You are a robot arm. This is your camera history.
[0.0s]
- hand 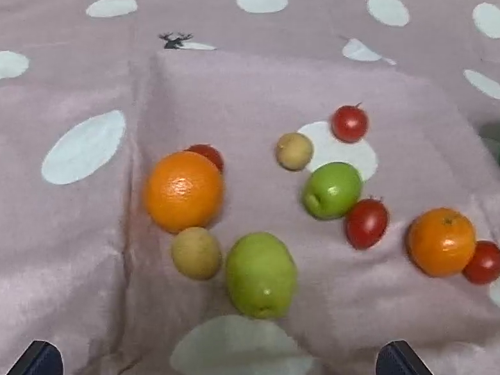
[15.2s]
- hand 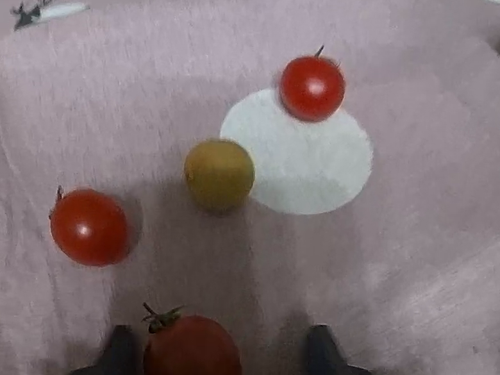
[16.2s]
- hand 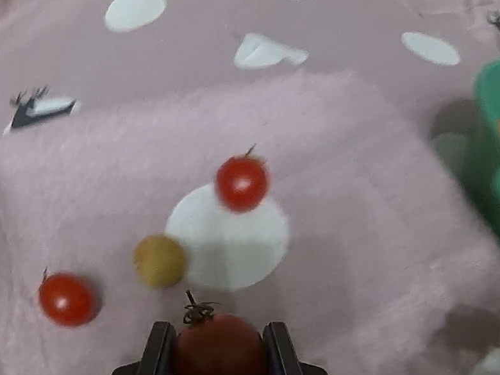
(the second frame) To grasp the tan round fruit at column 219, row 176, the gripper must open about 2.6 cm.
